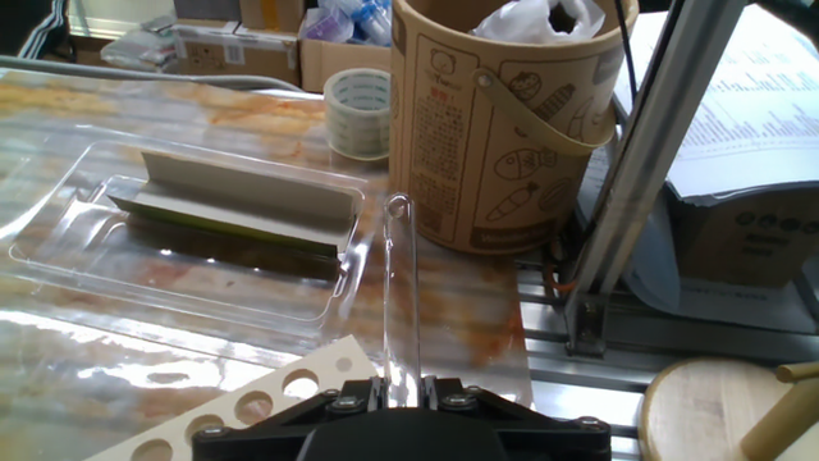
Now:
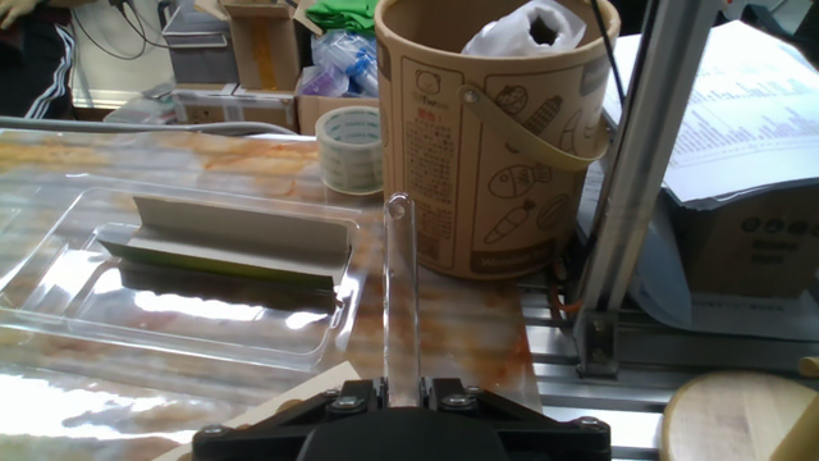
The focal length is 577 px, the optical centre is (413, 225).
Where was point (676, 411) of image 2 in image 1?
[657, 393]
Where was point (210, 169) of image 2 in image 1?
[216, 124]
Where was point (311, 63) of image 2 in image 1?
[316, 5]
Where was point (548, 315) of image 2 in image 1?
[541, 293]
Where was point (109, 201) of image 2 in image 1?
[116, 153]
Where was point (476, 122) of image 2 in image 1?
[488, 105]
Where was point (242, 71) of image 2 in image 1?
[244, 8]
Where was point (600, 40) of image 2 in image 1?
[618, 29]
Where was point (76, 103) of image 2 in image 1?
[72, 30]
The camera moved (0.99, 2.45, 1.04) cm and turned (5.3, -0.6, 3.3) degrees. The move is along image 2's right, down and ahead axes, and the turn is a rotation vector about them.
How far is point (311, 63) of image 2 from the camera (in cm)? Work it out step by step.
In image 1: (316, 5)
Lens distortion: small
Corrected for the turn = (316, 5) rotated by (-5.3, 0.6, -3.3) degrees = (314, 70)
Disparity in y = 70 - 63 = 7 px, too small to triangulate
Depth by eye ~ 190.0 cm
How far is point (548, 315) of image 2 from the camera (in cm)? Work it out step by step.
In image 1: (541, 293)
Lens distortion: small
Corrected for the turn = (541, 293) rotated by (-5.3, 0.6, -3.3) degrees = (555, 340)
Disparity in y = 340 - 315 = 25 px
Pixels from centre = 340 - 225 = 115 px
Depth = (focal length * move down - pixels from centre * move ahead) / disparity = (577 * 2.45 - 115 * 1.04) / 25 = (1413.65 - 119.6) / 25 = 1294.05 / 25 = 51.8 cm
